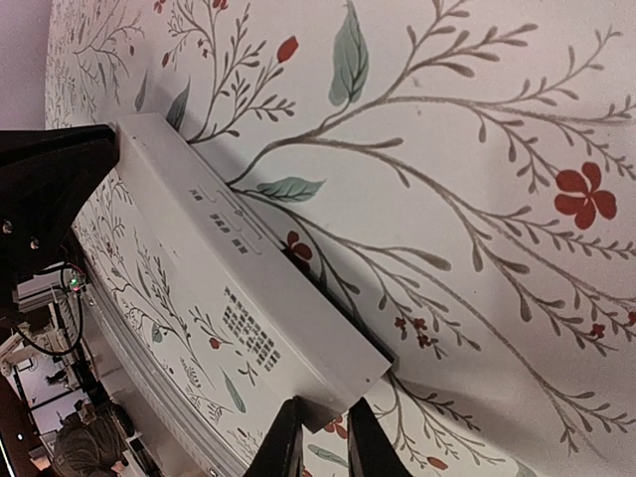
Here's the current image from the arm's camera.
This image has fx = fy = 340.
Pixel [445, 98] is 0 millimeters above the table.
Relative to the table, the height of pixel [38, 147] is 62 millimeters.
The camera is 79 millimeters above the table.
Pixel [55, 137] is 53 millimeters above the table.
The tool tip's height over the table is 21 millimeters.
